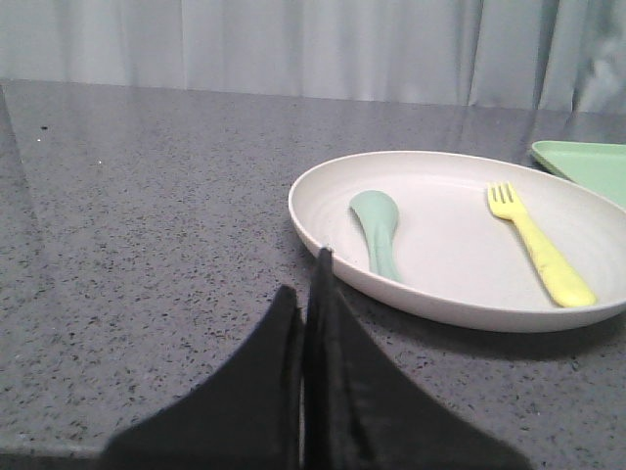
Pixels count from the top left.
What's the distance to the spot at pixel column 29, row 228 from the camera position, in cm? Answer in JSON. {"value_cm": 32.2}
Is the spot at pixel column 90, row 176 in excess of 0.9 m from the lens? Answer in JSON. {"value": false}
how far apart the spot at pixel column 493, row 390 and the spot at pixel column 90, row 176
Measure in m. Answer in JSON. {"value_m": 0.350}
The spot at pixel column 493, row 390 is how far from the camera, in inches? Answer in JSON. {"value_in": 8.3}
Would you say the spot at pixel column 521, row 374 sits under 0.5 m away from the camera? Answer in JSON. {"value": true}
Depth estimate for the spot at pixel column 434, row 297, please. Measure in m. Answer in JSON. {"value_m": 0.223}
